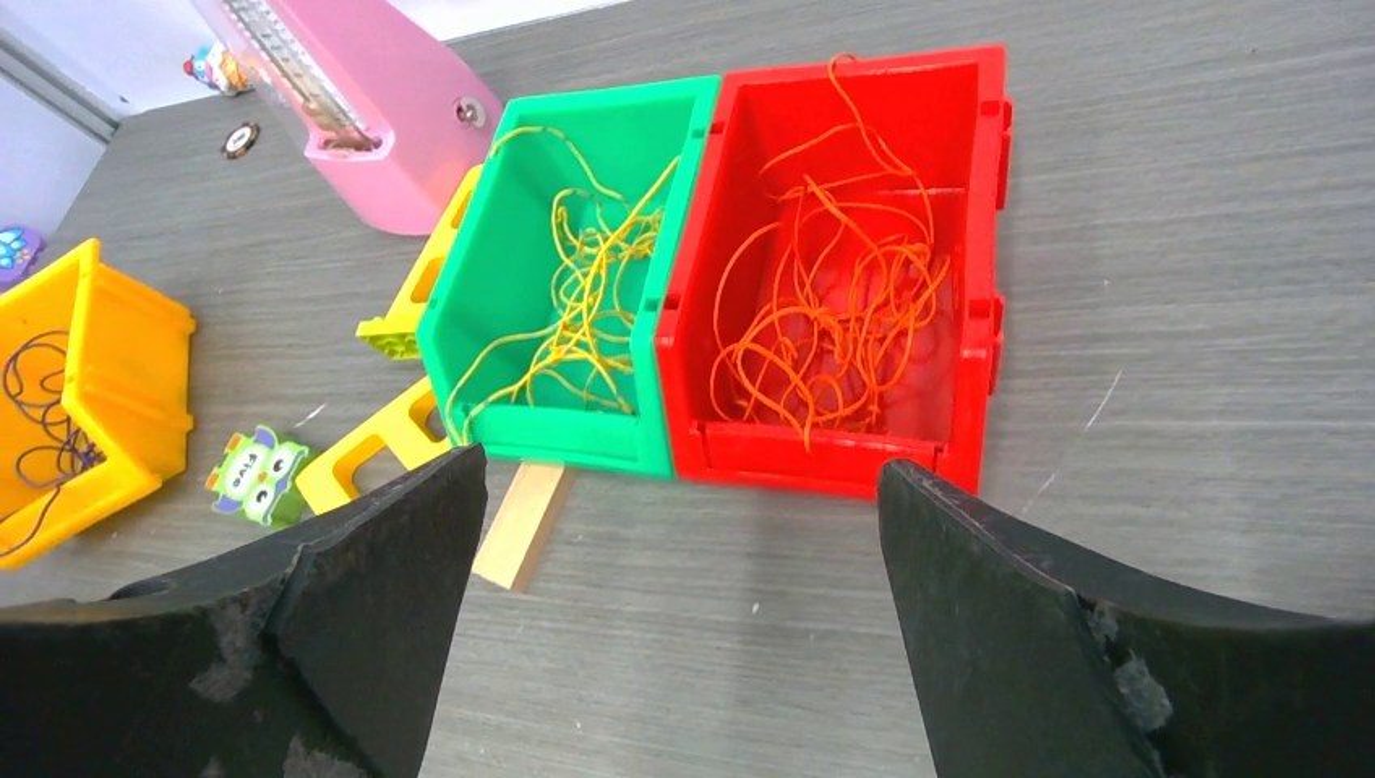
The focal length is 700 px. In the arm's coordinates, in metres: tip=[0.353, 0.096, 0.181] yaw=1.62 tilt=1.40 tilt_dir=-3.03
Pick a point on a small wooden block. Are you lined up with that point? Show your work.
Small wooden block: at (527, 514)
Spot straight below the gripper: (823, 617)
Gap right in the picture ≈ -0.136 m
Gap up in the picture ≈ 0.054 m
Picture right, in the arm's axes = (cos(yaw), sin(yaw)) = (cos(1.62), sin(1.62)) = (-0.049, 0.999)
Picture up, in the arm's axes = (-sin(yaw), cos(yaw)) = (-0.999, -0.049)
Move = gap right × picture right + gap up × picture up = -0.136 × (-0.049, 0.999) + 0.054 × (-0.999, -0.049) = (-0.047, -0.139) m
New position = tip + move = (0.353, 0.096) + (-0.047, -0.139) = (0.306, -0.043) m
Distance to move = √((-0.047)² + (-0.139)²) = 0.147 m
Lined up (within 0.02 m)? 0.147 ≥ 0.02, so no
